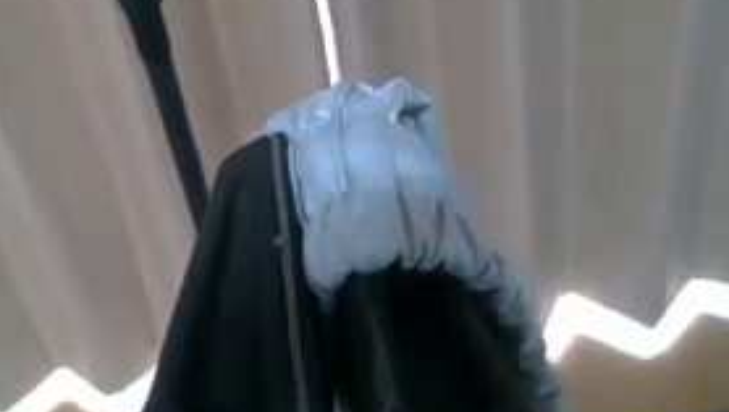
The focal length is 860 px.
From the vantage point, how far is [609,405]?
121.2 centimetres

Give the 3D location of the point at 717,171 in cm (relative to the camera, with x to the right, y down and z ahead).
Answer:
(42.6, -4.3, 112.3)

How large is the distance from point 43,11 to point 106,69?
0.297 feet

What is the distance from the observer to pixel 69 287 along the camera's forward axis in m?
1.138

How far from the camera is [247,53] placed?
0.945m

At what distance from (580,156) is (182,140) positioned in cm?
57.2

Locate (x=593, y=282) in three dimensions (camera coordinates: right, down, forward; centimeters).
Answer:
(30.9, 10.5, 124.3)

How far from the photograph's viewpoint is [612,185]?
1.121 metres

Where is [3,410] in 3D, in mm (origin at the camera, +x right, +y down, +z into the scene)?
(-564, 319, 1256)

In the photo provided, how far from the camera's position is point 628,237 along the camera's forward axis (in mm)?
1173

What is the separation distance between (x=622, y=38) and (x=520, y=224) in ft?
0.889

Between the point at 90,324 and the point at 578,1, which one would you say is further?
the point at 90,324

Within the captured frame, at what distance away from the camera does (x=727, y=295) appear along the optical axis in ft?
4.176

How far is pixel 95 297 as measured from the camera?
1161mm

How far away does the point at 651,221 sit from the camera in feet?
3.770

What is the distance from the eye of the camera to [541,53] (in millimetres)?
979

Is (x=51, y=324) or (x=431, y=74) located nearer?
(x=431, y=74)

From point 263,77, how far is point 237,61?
0.035 m

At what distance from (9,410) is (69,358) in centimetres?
13.7

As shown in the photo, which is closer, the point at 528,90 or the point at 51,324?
the point at 528,90

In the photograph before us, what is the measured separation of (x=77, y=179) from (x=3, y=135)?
0.109 meters
